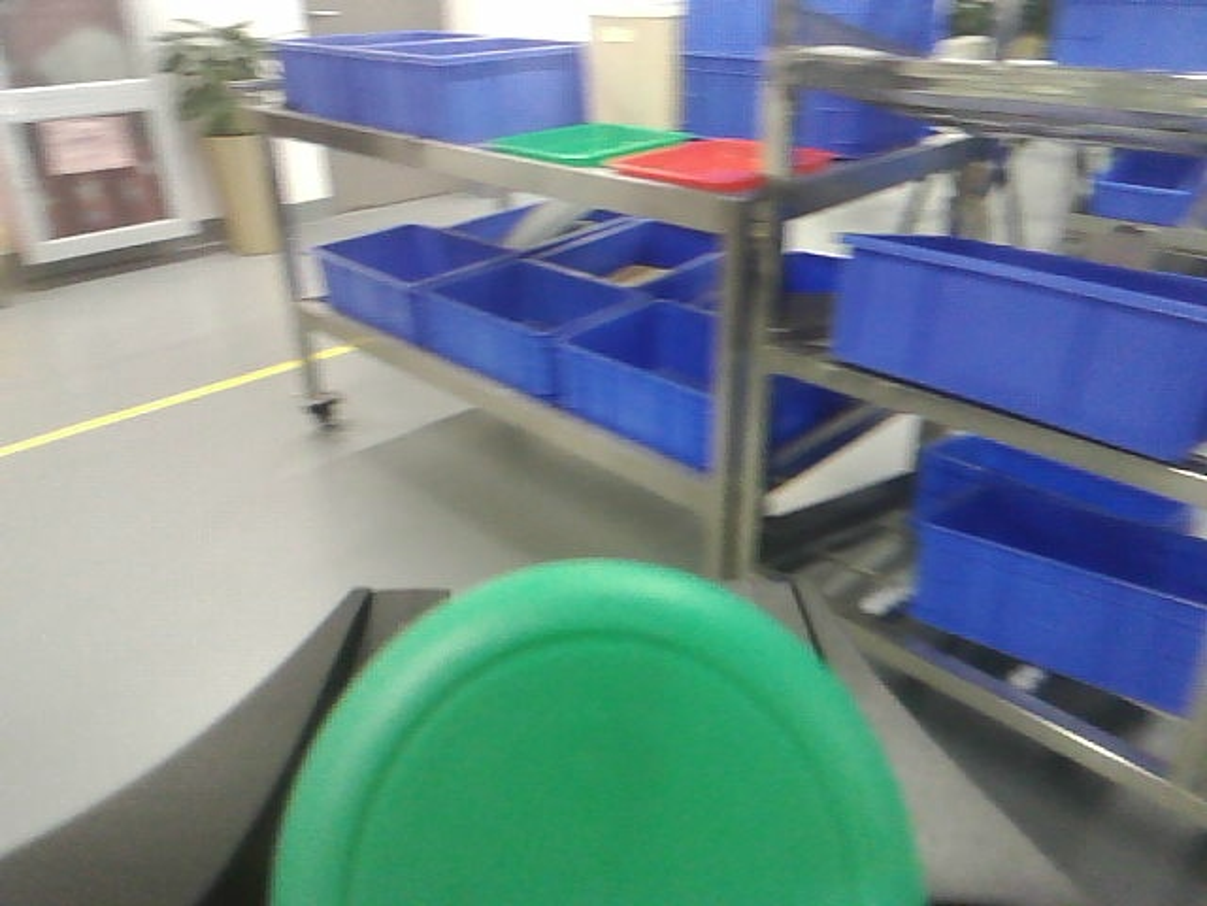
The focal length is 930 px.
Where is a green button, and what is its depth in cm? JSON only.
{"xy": [595, 757], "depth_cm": 7.0}
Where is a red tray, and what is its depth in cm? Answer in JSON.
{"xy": [721, 165], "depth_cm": 144.3}
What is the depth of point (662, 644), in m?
0.072
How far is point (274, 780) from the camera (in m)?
0.077
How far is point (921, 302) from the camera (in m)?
1.165
